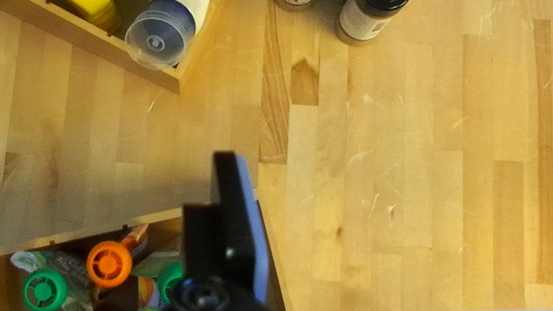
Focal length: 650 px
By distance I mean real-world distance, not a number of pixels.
The segment joining pixel column 252, row 10 and pixel column 345, row 142 has a length of 16.3 centimetres.
The distance from the camera to pixel column 452, row 157 is 66.7 centimetres.
Pixel column 359, row 97 is at a depth of 66.3 centimetres.
Pixel column 252, row 10 sits 66.1 centimetres from the camera.
Pixel column 452, row 157 and pixel column 359, row 97 sit about 10.5 centimetres from each other.
Relative to the camera, pixel column 345, row 142 sits at a depth of 65.5 centimetres.
The estimated depth of pixel column 331, row 168 from the camera is 65.0 centimetres.
Pixel column 44, row 179 is at a depth of 61.3 centimetres.
